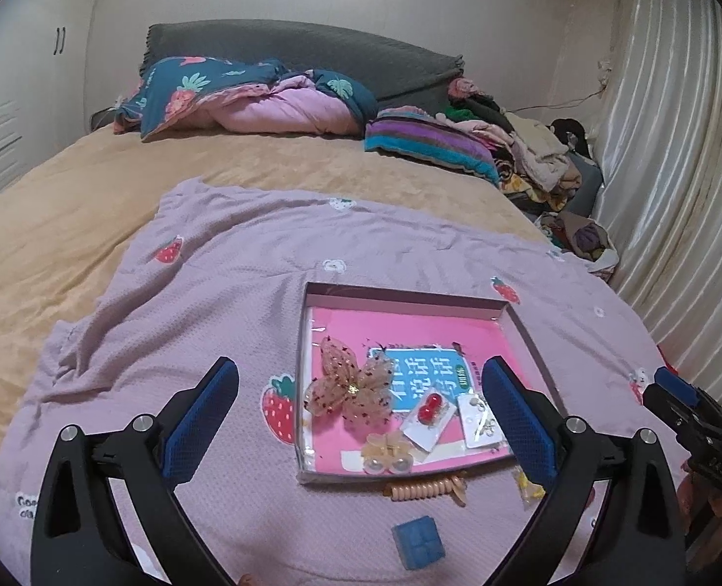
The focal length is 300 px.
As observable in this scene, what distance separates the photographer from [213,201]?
488 millimetres

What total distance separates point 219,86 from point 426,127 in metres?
0.81

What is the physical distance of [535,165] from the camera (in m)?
1.44

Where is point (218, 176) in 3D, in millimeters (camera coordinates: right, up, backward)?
(-351, 285, -644)

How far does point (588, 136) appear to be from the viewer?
1431 millimetres

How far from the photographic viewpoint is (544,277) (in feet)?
1.92

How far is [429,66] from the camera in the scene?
5.035ft

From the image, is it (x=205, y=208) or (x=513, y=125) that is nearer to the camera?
(x=205, y=208)

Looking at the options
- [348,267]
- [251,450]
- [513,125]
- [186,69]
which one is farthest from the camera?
[513,125]

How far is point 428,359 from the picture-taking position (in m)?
0.35

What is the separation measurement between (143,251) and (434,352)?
0.43 metres

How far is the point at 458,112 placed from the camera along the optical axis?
1.54 m

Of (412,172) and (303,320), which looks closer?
(303,320)

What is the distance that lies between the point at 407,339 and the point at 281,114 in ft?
3.31

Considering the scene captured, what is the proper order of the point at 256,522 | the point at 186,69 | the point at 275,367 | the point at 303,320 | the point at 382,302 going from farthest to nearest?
1. the point at 186,69
2. the point at 382,302
3. the point at 303,320
4. the point at 275,367
5. the point at 256,522

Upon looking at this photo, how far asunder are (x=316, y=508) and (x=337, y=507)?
0.056ft

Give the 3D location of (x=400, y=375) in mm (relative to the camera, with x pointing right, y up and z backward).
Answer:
(44, -91, -325)

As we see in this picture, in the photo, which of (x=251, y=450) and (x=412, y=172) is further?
(x=412, y=172)

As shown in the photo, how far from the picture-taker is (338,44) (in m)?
1.40

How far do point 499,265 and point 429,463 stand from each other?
0.44 m

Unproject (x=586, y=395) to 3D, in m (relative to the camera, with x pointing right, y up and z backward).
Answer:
(0.337, -0.159, -0.341)

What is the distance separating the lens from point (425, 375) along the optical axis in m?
0.33

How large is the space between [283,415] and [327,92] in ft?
3.90
